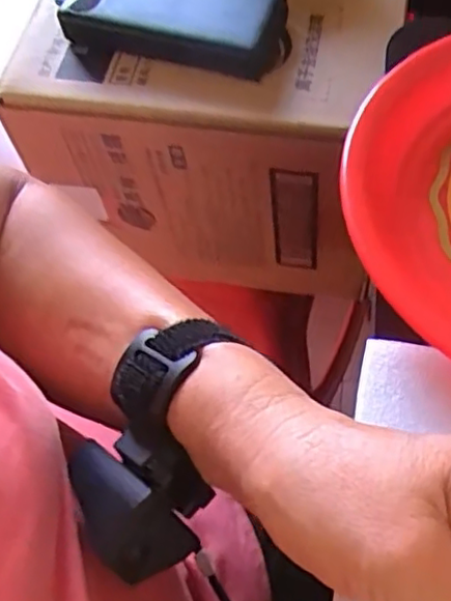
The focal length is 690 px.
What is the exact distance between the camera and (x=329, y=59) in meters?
0.492

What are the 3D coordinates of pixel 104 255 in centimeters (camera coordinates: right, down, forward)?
(-5.6, -2.1, 33.4)

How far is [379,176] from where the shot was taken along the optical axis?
1.037 feet

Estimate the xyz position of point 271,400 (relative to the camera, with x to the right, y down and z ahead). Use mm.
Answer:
(17, 35, 240)

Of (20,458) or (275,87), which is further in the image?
(275,87)

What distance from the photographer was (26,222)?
0.355 m

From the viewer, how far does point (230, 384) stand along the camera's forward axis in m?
0.248

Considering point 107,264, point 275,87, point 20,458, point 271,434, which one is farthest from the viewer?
point 275,87

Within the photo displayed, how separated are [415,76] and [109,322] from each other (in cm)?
19.9

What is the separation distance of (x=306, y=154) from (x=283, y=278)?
184 mm

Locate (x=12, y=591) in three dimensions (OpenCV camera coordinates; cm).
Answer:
(-6.9, 9.6, 23.6)

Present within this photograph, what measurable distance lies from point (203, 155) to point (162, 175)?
0.046 meters

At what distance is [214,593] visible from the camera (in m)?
0.385

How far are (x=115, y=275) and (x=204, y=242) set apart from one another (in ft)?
0.930

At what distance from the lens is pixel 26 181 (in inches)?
14.79

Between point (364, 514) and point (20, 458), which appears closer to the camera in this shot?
point (364, 514)

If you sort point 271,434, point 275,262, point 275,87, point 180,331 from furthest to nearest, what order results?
1. point 275,262
2. point 275,87
3. point 180,331
4. point 271,434

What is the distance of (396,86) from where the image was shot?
340 mm

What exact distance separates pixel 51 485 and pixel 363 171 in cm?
18.7

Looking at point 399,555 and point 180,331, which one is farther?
point 180,331

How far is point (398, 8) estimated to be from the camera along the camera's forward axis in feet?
1.625

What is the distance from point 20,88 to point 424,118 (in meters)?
0.296

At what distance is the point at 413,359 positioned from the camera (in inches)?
11.20
